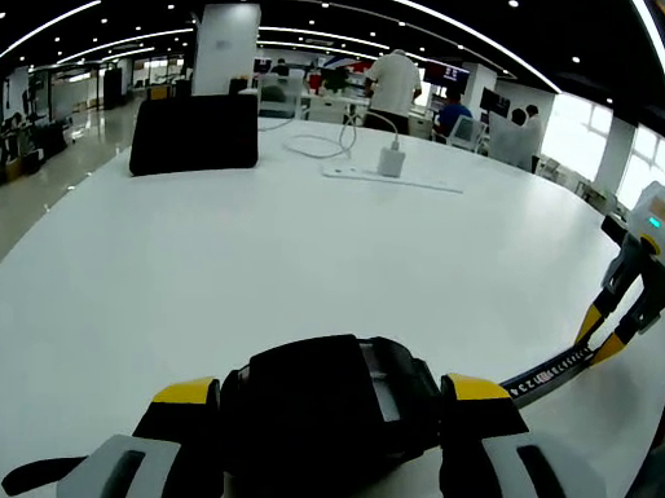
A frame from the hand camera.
> closer to camera: the black tape measure case at (326, 418) or the point at (340, 283)?
a. the point at (340, 283)
b. the black tape measure case at (326, 418)
b.
> Is the point at (243, 278) less than 130 mm out from the lens?
a. Yes
b. No
b.
> Determine the additional camera distance of the point at (192, 35) over the point at (452, 93).
a. 606 mm
b. 1679 mm
c. 364 mm
d. 1009 mm
d.
> Length of the straight line joining the point at (142, 413) and the black tape measure case at (326, 418)?
a. 87 mm
b. 130 mm
c. 39 mm
d. 58 mm
b.
> What is the distance between the camera and the point at (142, 413)?
a. 176 mm
b. 109 mm
c. 67 mm
d. 286 mm
b.
> The point at (221, 78) closer than 7000 mm to the lens?
a. No
b. Yes
b.
> how far away is the point at (243, 278) from the point at (547, 364)
a. 269 mm
b. 177 mm
a.
> Let me check the distance from the point at (340, 283) to the point at (192, 35).
a. 6369 mm
b. 3981 mm
a.
